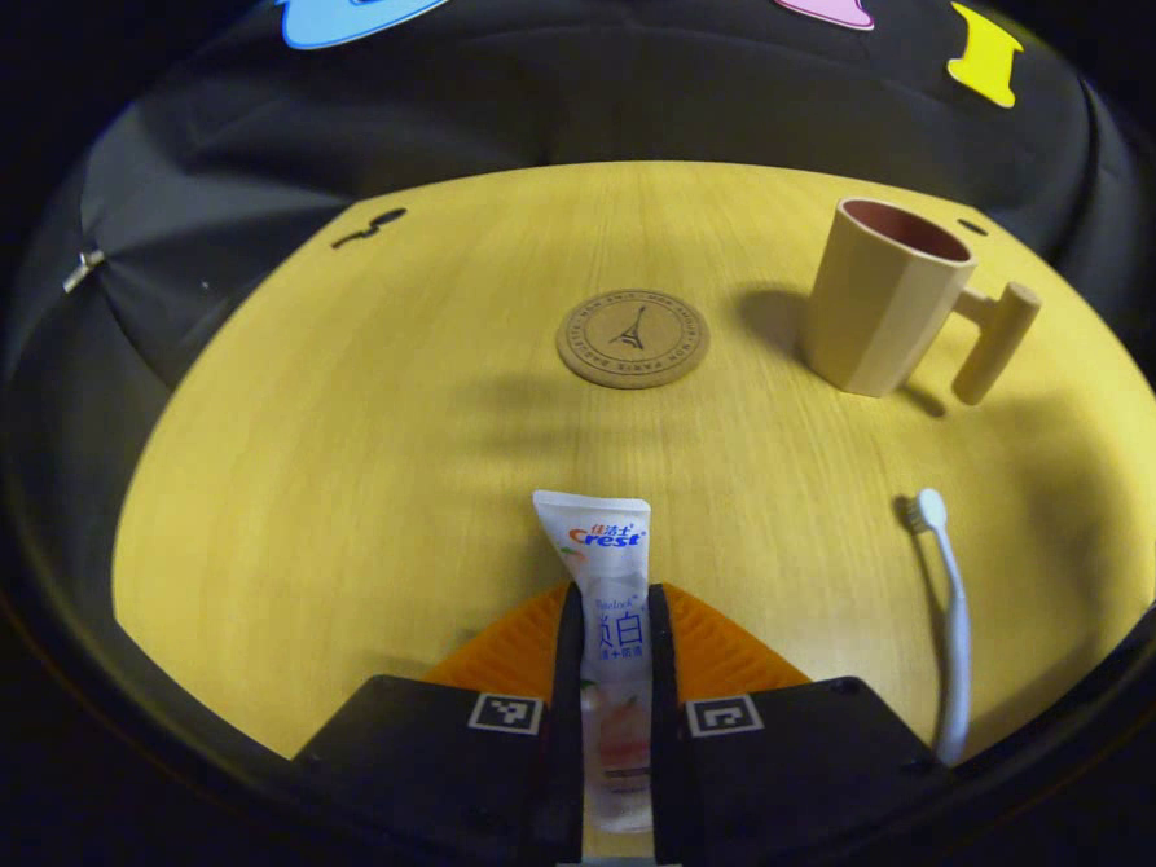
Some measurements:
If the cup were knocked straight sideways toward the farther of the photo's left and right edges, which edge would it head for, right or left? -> left
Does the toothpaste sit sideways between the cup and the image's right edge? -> no
